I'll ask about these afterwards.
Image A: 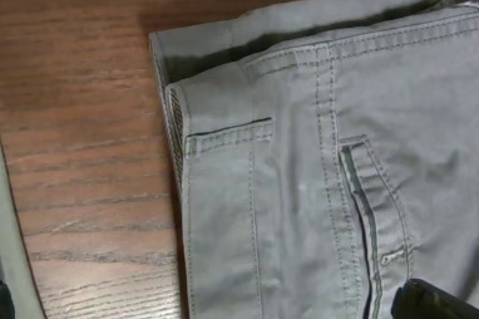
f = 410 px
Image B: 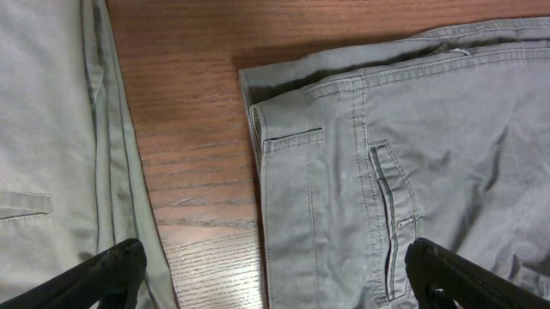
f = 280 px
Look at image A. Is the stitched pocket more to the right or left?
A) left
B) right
B
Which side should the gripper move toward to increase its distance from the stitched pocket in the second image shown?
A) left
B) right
B
